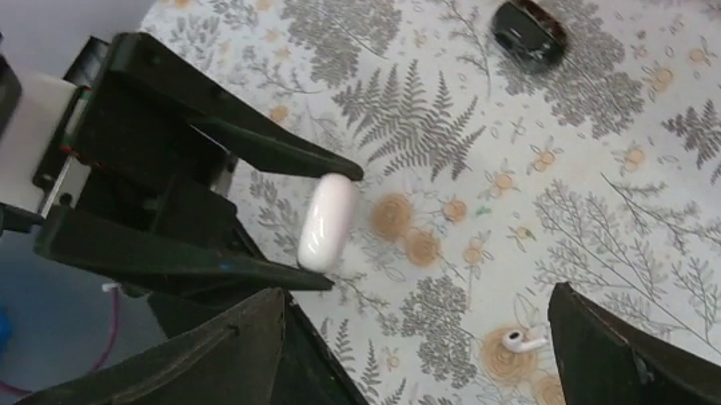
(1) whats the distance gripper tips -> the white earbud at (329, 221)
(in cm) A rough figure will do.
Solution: 12 centimeters
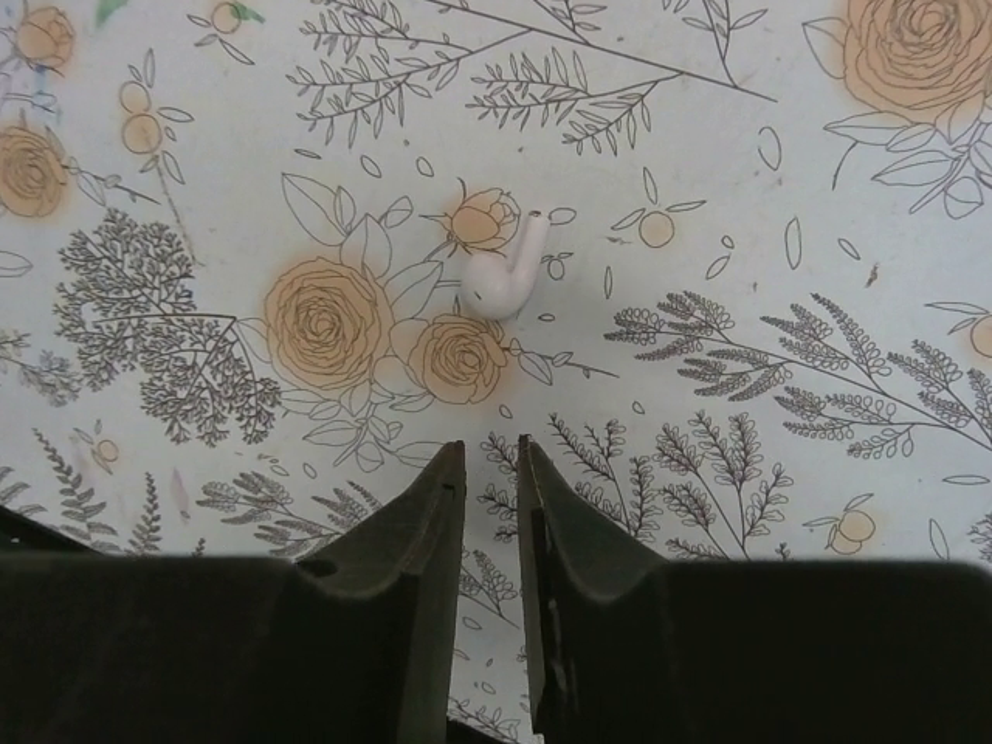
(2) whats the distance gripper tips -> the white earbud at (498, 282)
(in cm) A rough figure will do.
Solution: 5 centimeters
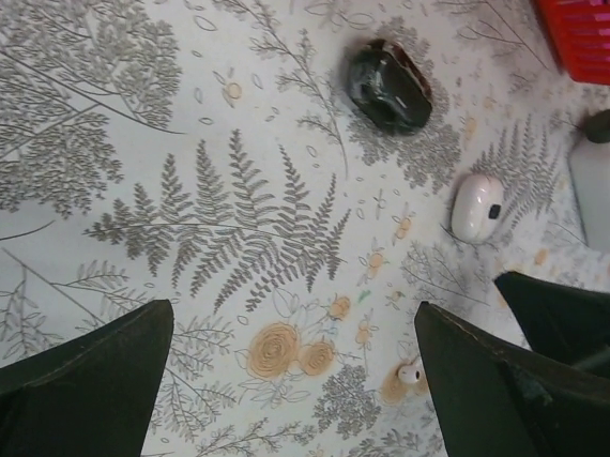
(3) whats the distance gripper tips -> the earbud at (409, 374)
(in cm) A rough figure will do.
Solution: 24 centimeters
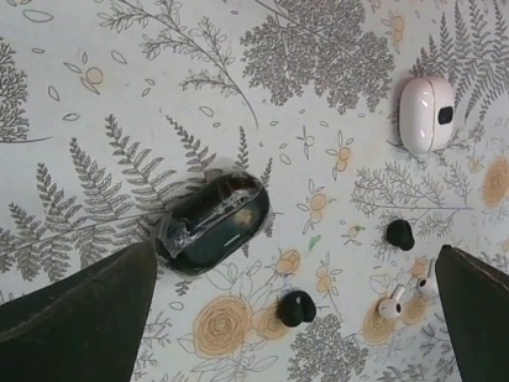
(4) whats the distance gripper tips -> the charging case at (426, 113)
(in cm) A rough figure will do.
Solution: 21 centimeters
